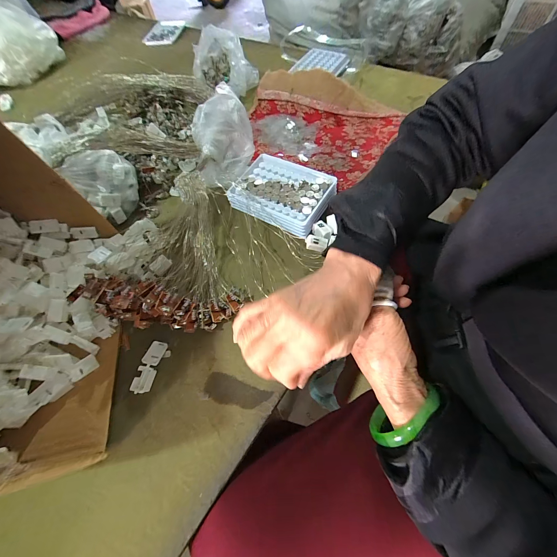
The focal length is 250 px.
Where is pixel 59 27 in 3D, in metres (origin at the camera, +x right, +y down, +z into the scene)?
(-0.704, -0.806, 0.819)

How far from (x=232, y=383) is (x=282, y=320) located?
4.78 inches

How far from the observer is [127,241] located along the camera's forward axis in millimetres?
352

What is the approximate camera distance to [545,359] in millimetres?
133

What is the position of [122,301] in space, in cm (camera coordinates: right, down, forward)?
(-15.9, 2.3, 25.9)

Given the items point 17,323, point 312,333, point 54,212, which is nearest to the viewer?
point 312,333

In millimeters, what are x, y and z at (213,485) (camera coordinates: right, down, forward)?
(-59, 188, 231)

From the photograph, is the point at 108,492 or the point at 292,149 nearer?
the point at 108,492

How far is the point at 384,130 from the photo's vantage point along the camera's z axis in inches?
16.70

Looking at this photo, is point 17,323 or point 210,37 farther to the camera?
point 210,37

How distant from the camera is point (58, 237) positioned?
32.2 centimetres

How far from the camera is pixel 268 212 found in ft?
1.153

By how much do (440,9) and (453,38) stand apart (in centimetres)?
15.9

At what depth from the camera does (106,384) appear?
0.910ft

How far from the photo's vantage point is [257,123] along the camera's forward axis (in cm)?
47.1

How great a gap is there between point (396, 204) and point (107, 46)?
1093 mm

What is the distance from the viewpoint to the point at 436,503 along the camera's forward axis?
0.198m

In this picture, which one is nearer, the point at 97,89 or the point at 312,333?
the point at 312,333

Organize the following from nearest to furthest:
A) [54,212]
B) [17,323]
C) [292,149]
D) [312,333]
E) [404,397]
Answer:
[312,333]
[404,397]
[17,323]
[54,212]
[292,149]

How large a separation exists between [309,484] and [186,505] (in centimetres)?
11.2

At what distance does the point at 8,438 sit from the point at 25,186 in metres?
0.251

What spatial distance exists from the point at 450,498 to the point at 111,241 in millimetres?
452

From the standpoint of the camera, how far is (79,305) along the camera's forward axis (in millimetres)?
289
